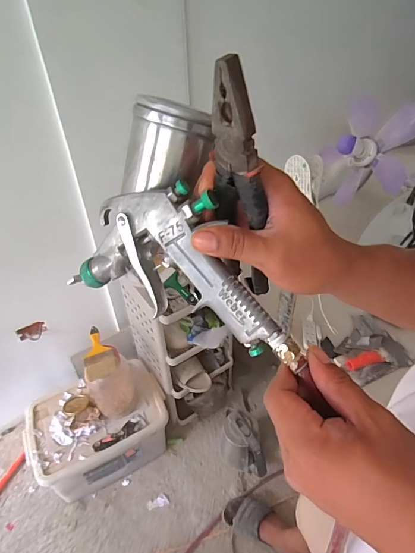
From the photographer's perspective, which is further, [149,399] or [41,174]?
[149,399]

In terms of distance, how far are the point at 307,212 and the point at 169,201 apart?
10.0 centimetres

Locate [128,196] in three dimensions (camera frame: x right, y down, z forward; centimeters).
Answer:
(-6.3, -6.4, 27.0)

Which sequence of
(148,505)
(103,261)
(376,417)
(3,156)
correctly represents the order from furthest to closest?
(148,505) → (3,156) → (103,261) → (376,417)

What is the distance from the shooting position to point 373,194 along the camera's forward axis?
58.98 inches

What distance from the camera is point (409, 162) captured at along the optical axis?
1.90m

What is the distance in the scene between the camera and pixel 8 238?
111.8cm

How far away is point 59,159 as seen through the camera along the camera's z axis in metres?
1.04

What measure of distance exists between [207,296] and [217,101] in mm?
130

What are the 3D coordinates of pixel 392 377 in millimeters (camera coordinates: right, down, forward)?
(567, 311, 1041)

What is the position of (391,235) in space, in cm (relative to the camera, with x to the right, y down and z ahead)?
(72.7, -16.3, 134.0)

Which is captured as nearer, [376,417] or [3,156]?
[376,417]

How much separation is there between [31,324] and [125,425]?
51.3 cm

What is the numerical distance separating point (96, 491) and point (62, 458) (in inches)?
10.44

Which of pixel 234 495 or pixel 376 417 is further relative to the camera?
pixel 234 495

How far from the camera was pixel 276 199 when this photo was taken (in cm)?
23.0

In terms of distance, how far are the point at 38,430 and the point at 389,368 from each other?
120.2cm

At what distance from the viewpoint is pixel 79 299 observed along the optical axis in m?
1.31

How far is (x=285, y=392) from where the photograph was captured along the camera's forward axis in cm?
22.4

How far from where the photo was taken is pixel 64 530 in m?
1.20

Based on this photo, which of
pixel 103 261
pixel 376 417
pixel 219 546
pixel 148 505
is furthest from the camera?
pixel 148 505

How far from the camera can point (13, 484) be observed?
1.32 m

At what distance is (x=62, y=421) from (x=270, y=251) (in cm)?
124.7
